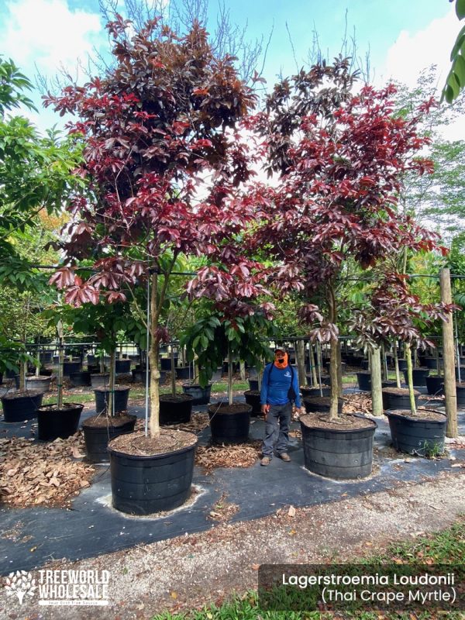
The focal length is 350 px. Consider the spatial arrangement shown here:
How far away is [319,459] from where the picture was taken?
3.90 m

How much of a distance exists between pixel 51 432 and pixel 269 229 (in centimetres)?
437

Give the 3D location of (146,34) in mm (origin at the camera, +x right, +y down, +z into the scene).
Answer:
(-844, -2692, 3424)

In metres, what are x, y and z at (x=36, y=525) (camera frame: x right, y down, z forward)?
(-1.65, 1.81, 2.95)

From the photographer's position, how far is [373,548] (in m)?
2.57

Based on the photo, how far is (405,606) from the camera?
2037mm

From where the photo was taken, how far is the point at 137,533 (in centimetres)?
279

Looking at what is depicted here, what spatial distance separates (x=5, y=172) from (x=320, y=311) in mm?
3874

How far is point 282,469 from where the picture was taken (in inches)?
161

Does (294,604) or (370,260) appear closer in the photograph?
(294,604)

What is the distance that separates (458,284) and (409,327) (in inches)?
193

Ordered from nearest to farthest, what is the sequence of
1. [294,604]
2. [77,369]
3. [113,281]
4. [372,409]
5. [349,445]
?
[294,604]
[113,281]
[349,445]
[372,409]
[77,369]

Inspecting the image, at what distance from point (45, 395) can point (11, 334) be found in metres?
2.67

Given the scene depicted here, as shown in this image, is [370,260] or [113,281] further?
[370,260]

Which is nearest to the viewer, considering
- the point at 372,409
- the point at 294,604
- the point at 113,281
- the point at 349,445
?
the point at 294,604

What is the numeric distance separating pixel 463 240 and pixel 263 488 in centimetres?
1063

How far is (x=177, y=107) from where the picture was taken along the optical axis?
3518 mm

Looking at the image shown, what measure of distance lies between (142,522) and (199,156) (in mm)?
3393

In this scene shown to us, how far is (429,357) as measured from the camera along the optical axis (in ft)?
47.5

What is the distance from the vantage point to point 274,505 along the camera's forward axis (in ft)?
10.5

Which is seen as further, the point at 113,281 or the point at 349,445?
the point at 349,445

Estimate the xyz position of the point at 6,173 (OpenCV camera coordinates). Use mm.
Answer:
(-2044, -1231, 3170)

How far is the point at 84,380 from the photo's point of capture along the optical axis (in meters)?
11.4
